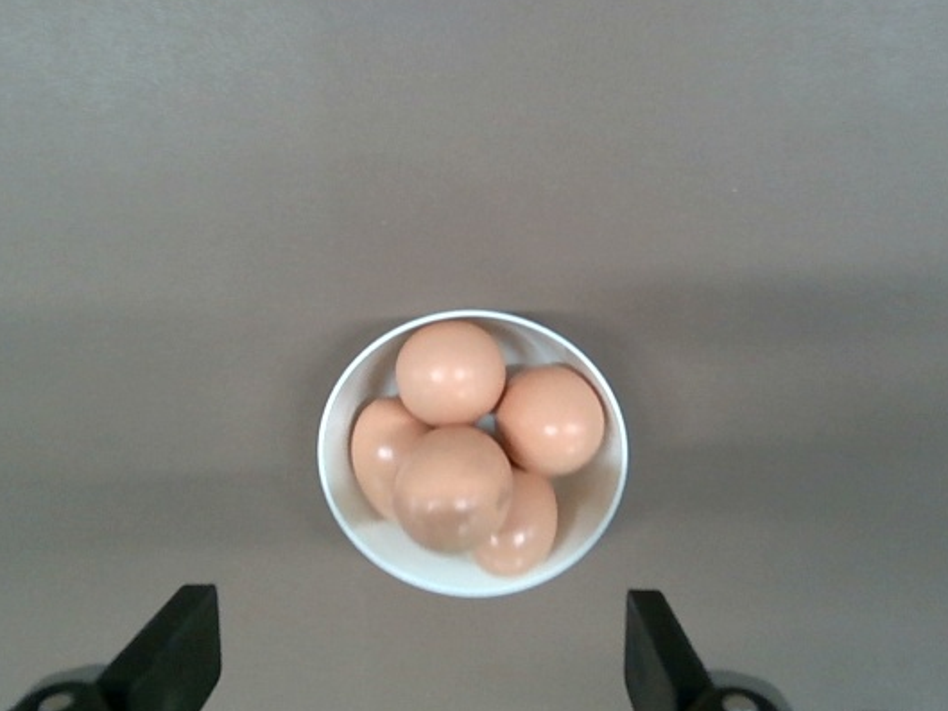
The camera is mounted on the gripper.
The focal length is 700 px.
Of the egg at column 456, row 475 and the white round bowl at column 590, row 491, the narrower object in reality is the egg.
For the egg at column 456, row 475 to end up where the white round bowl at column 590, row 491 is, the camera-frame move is 53 mm to the right, 15 mm down and 48 mm forward.
